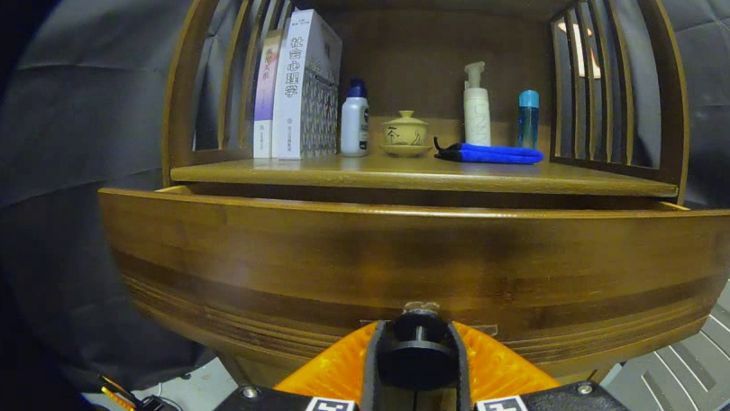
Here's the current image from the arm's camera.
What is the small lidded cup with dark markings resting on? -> a matching saucer
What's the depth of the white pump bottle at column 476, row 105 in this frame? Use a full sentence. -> The white pump bottle at column 476, row 105 appears at a camera distance of 16.0 inches.
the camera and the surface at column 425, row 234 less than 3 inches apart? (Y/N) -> N
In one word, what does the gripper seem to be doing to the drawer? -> opening
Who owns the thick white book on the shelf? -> can't tell from the photo
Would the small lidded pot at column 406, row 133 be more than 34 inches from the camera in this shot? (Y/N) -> N
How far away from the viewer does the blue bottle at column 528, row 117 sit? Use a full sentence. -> The blue bottle at column 528, row 117 lies at roughly 16.1 inches from the camera.
